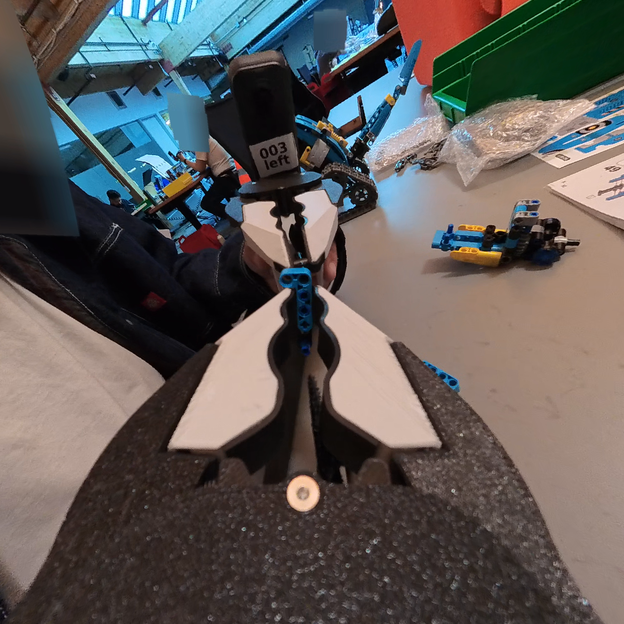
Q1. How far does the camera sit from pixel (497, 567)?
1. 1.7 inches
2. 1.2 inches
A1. 1. 1.7 inches

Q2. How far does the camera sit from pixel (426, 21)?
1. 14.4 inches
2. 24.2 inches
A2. 2. 24.2 inches

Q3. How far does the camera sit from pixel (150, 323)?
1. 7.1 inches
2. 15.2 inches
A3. 2. 15.2 inches

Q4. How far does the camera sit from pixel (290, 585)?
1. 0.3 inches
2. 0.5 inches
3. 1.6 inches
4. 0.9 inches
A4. 3. 1.6 inches

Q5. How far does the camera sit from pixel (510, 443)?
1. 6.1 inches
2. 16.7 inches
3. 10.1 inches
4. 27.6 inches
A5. 1. 6.1 inches

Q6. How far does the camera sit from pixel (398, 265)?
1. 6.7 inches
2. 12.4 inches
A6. 2. 12.4 inches

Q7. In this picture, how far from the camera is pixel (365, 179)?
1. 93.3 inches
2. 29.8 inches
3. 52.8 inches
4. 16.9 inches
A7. 4. 16.9 inches

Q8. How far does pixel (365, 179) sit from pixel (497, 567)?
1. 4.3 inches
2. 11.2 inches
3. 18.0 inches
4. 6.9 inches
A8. 3. 18.0 inches

